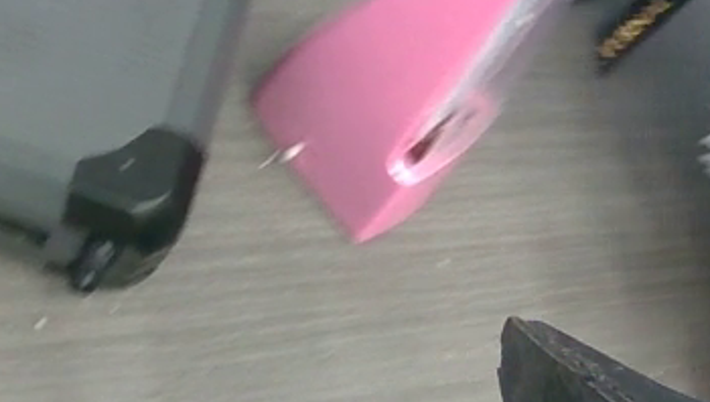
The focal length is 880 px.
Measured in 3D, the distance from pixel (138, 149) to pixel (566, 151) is 31.8 cm.
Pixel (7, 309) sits 40.1 cm from the camera.
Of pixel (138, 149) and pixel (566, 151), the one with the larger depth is pixel (566, 151).
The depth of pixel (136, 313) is 42.6 cm.
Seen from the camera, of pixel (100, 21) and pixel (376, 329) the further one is pixel (376, 329).
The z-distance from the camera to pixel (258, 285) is 45.8 cm.
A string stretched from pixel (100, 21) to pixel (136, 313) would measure 14.7 cm.
